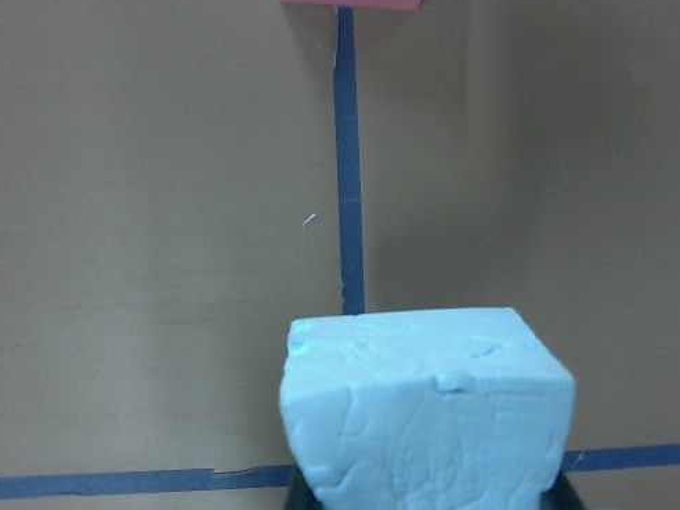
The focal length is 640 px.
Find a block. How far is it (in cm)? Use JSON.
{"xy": [426, 419], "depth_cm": 14.3}
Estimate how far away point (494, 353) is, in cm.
15.3
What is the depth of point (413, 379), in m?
0.143
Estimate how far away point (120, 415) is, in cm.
28.9
